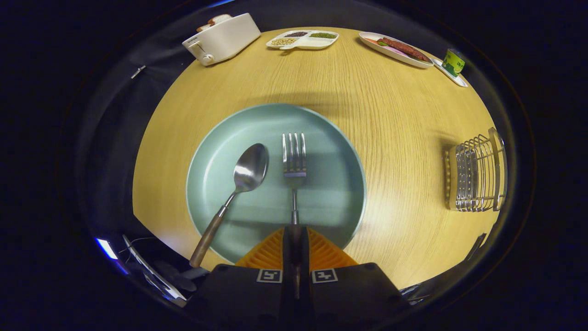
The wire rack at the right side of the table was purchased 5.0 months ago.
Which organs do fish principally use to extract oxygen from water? Fish principally use their gills to extract oxygen from water.
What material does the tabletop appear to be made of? Light-coloured wood
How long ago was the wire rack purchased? The wire rack was purchased 5.0 months ago.
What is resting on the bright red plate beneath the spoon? The plate beneath the spoon is not red but pale green, and a fork is also over it.
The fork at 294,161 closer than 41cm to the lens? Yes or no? Yes
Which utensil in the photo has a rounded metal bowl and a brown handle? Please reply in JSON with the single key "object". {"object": "spoon"}
